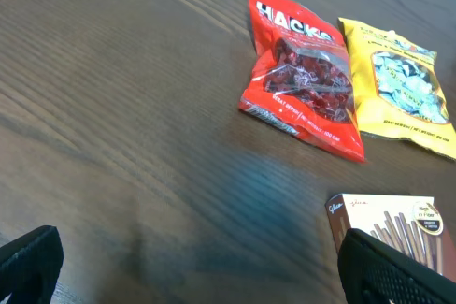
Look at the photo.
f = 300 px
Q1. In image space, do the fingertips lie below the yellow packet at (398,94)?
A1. Yes.

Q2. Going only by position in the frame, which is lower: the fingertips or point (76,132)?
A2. The fingertips are lower in the frame.

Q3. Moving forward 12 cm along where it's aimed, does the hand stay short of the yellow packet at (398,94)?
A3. yes

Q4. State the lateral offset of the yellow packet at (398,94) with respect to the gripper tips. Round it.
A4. Probably 18 cm right.

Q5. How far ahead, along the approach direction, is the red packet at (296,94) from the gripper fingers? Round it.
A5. Estimated 15 cm.

